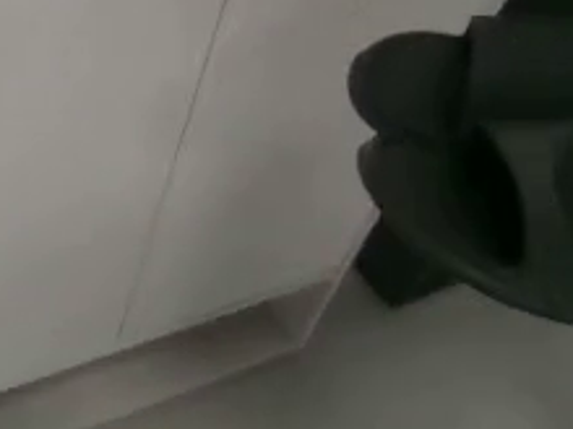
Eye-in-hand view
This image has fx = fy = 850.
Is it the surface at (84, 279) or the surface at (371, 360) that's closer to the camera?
The surface at (84, 279)
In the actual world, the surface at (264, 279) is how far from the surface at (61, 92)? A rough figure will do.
391 mm
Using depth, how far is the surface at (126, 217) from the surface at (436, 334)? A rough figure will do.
577 mm
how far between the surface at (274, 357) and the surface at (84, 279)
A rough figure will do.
376 mm
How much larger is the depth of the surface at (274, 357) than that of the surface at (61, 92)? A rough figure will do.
496 mm
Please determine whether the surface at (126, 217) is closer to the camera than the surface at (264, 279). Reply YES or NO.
YES
